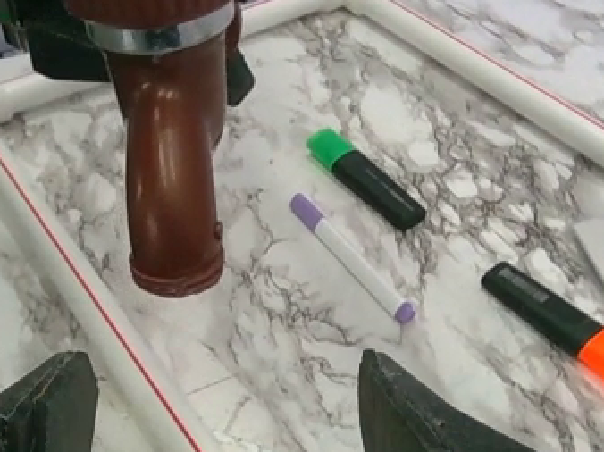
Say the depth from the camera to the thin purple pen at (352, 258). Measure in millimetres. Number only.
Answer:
452
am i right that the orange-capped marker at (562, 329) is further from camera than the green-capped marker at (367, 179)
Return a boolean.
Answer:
False
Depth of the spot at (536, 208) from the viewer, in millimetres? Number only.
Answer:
507
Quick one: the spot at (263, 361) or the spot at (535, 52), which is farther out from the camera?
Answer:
spot at (535, 52)
